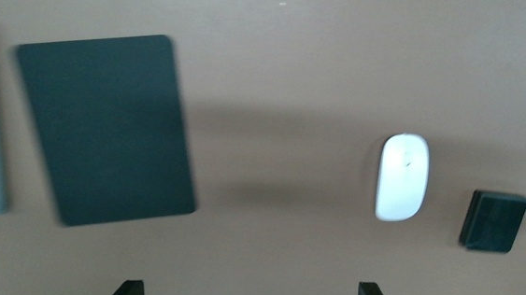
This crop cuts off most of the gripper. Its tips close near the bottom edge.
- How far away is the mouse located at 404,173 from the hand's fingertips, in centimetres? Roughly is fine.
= 33
